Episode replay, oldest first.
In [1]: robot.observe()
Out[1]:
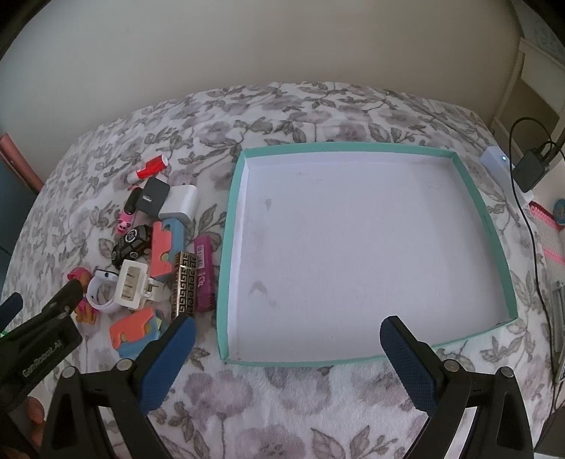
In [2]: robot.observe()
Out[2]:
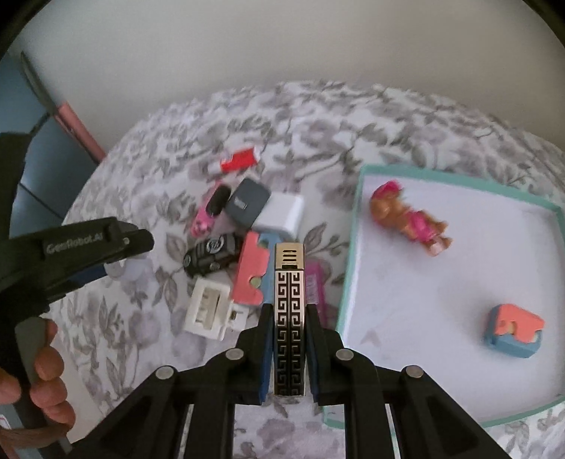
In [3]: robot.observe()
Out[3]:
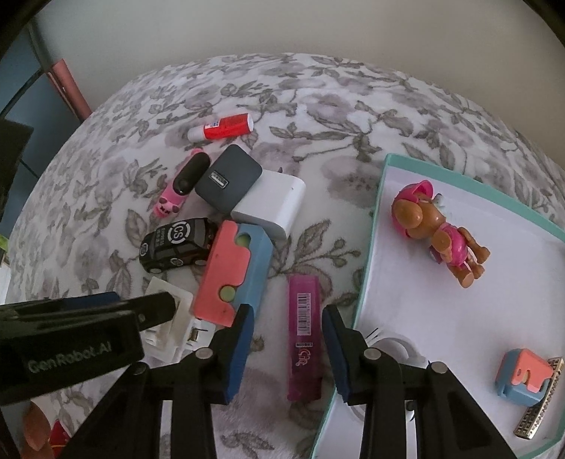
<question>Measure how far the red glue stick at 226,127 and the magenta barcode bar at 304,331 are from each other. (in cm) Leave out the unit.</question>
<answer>20.6</answer>
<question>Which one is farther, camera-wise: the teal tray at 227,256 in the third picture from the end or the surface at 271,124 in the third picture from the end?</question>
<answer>surface at 271,124 in the third picture from the end</answer>
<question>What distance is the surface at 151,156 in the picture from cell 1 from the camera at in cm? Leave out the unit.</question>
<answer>34.6</answer>
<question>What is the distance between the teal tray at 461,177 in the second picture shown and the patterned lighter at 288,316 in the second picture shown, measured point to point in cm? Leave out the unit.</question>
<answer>21.9</answer>
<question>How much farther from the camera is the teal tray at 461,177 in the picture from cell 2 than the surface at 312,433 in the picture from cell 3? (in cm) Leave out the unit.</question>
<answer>8.0</answer>
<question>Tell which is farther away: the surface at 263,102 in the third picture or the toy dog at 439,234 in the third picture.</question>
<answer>surface at 263,102 in the third picture</answer>
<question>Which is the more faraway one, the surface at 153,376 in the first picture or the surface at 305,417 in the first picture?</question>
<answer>surface at 305,417 in the first picture</answer>
